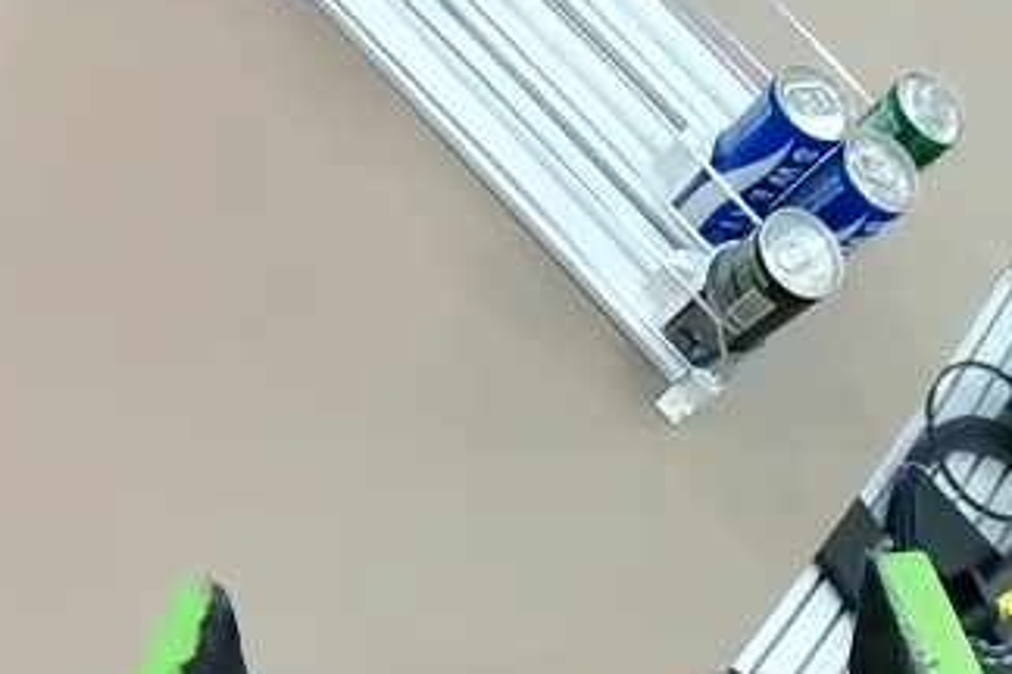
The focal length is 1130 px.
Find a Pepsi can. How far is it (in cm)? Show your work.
Location: (857, 188)
Edge pixels: (828, 159), (892, 223)
Span in pixels = √((892 − 828)² + (223 − 159)²) = 91 px
True span ≈ 5.1 cm
Distance from the camera = focal length × true span / span in pixels = 1130 × 5.1 / 91 = 63.3 cm
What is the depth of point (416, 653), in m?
0.56
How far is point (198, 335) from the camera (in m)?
0.59
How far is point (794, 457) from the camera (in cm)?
67.8
